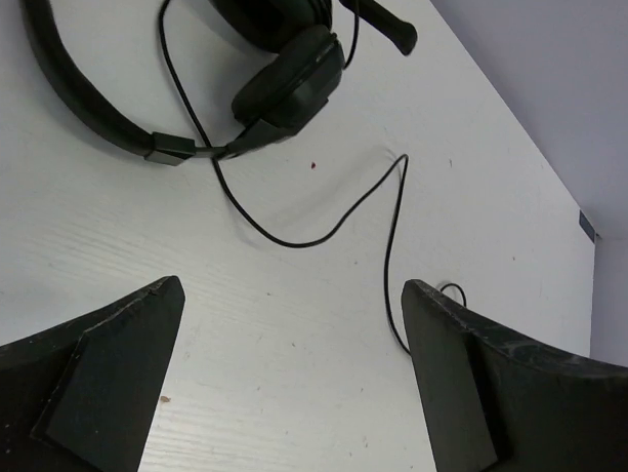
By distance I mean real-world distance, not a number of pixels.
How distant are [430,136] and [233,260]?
29.9 centimetres

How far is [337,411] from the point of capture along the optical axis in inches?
13.67

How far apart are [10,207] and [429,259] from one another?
1.262ft

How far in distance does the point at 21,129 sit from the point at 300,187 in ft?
0.635

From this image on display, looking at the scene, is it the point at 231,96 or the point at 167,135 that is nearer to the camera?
the point at 167,135

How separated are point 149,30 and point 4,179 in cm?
13.0

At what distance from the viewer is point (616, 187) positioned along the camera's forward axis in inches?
29.60

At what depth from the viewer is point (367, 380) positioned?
1.228 ft

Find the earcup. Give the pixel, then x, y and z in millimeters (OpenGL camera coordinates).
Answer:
(292, 76), at (-13, 99, -251)

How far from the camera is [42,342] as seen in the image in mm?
86

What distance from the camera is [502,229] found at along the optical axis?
584 mm

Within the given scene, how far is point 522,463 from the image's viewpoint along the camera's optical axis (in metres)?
0.070

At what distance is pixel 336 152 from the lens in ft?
1.208

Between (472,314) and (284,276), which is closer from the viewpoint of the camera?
(472,314)

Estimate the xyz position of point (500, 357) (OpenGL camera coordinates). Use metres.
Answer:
(0.035, -0.023, -0.075)

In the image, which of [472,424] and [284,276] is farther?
[284,276]

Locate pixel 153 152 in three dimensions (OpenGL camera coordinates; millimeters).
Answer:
(-94, 49, -234)

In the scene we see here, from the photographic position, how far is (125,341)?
10.5 centimetres
